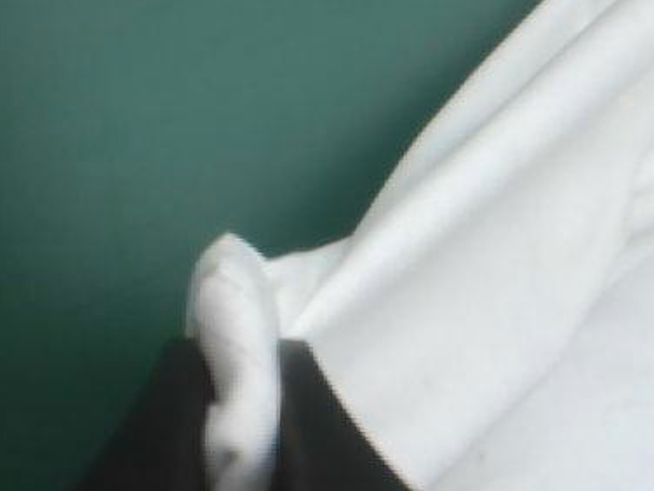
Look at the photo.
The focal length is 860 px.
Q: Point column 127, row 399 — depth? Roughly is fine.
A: 30cm
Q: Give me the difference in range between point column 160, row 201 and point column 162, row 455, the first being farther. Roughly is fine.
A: 22cm
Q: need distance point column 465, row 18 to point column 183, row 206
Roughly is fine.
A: 13cm
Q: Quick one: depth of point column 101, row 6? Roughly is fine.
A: 31cm
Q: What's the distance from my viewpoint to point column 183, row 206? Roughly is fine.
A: 31cm
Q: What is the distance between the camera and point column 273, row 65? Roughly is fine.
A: 32cm
